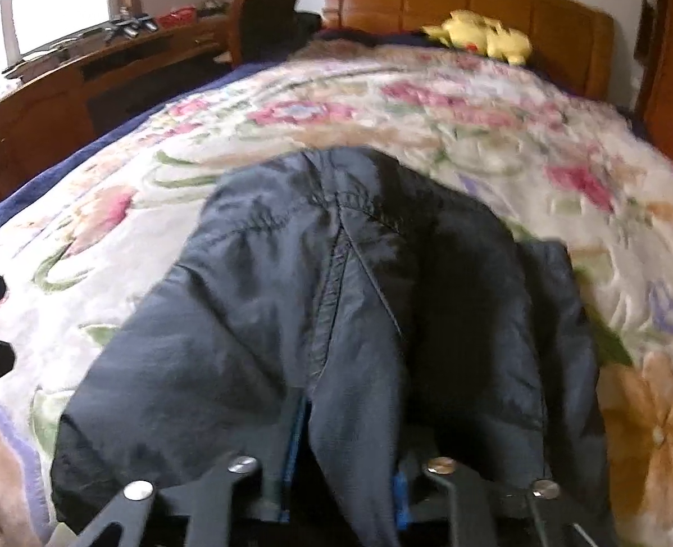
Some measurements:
| garment visible | 1. |
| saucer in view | 0. |
| the surface at <333, 225>-the surface at <174, 190> closer to camera | The surface at <333, 225>. |
